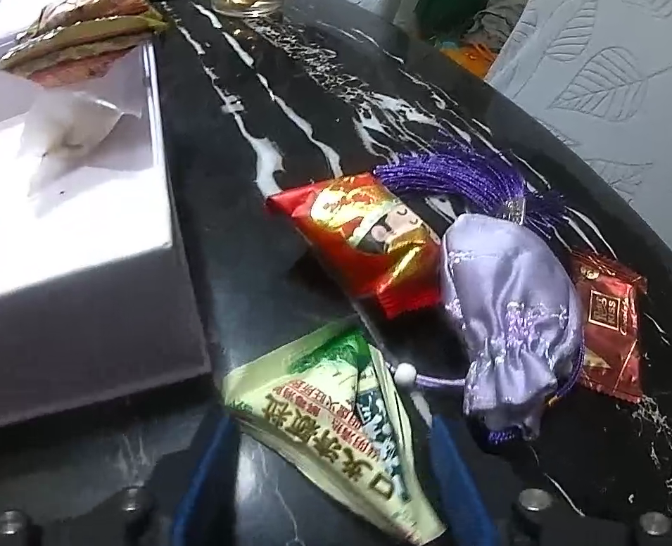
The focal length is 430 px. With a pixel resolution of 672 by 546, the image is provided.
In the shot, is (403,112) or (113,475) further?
(403,112)

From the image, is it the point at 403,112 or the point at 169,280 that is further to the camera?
the point at 403,112

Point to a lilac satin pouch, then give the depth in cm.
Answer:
(507,320), 11.6 cm

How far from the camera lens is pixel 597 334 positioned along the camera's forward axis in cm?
15.1

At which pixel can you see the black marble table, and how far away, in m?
[303, 109], 0.242 m

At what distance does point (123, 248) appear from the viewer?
0.087 meters

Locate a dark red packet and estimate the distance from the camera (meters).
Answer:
(609, 320), 0.153 meters

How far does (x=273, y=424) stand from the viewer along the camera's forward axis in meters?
0.116

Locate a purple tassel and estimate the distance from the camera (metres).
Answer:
[458, 186], 0.195 metres

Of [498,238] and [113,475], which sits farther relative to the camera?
[498,238]

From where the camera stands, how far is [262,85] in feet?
0.850

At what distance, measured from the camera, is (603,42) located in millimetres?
394

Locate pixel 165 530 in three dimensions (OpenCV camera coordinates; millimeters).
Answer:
(-32, 47, 65)

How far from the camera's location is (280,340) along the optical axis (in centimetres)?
14.4

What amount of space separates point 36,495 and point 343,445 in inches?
3.87

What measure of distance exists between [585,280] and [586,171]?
0.398 ft

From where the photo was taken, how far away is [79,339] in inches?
3.84

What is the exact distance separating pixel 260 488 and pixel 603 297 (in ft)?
0.507

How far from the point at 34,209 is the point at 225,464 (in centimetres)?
15.2

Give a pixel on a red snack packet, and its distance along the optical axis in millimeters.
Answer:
(366,243), 138 millimeters

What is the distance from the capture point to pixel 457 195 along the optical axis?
0.201 meters

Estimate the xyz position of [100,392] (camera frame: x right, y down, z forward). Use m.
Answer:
(-0.075, 0.037, 0.118)

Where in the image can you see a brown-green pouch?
(85, 32)
